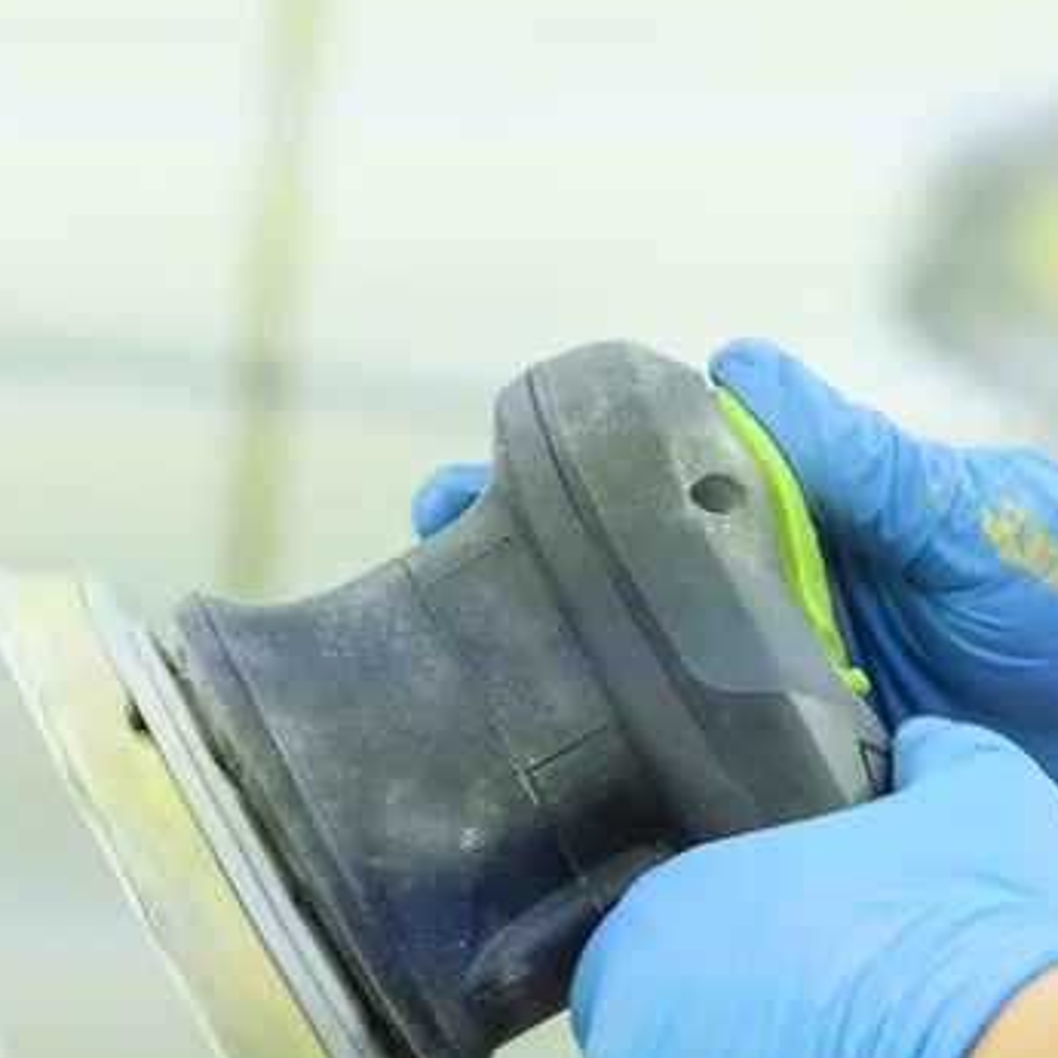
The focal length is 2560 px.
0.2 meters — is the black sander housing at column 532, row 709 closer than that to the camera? no
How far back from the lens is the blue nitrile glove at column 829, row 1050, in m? 0.455
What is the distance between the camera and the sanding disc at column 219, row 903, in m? 0.462
